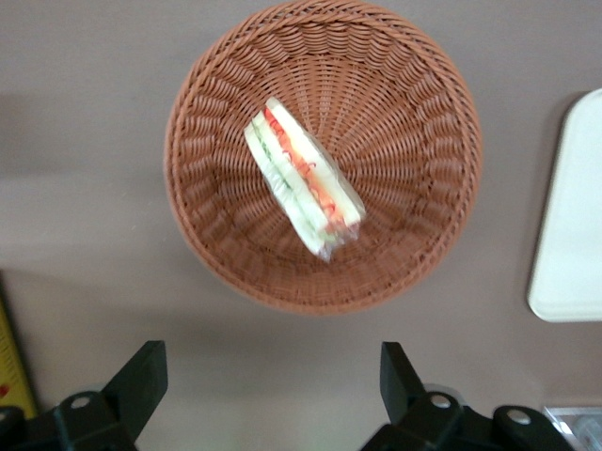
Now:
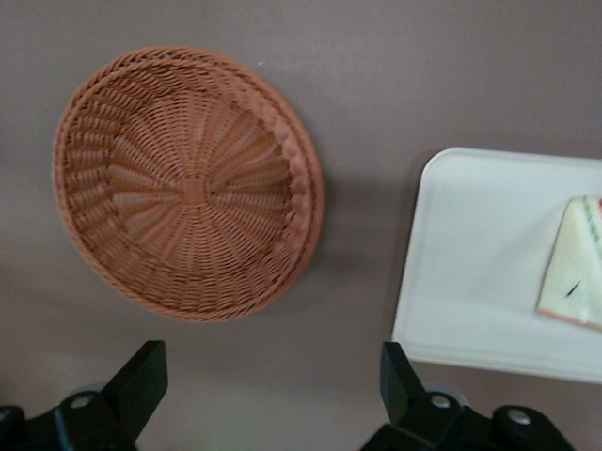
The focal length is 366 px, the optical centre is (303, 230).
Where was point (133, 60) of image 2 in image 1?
[263, 21]
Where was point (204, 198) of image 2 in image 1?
hidden
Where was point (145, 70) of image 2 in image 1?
[273, 33]
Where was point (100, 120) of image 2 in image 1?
[213, 100]
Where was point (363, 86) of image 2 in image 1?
[502, 30]
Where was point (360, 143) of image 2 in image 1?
[498, 95]
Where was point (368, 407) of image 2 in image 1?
[499, 378]
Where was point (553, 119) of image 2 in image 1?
out of view
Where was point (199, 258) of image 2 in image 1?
hidden
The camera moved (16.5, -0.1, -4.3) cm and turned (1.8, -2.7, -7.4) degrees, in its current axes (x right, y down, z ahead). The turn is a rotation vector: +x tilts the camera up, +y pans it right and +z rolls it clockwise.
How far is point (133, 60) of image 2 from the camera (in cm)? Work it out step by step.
Same point in image 1: (263, 21)
Lens distortion: small
Without the rotation = (263, 21) rotated by (-1.8, 2.7, 7.4) degrees = (307, 34)
Shift in x = 307 - 133 = 174 px
Pixels from centre = 307 - 303 = 4 px
Depth = (focal length × move right - pixels from centre × move ahead) / shift = (366 × 16.5 - 4 × (-4.3)) / 174 = (6039 - (-17.2)) / 174 = 6056.2 / 174 = 34.8 cm
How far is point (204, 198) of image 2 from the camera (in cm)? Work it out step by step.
Same point in image 1: hidden, so can't triangulate
Depth ≈ 42.6 cm
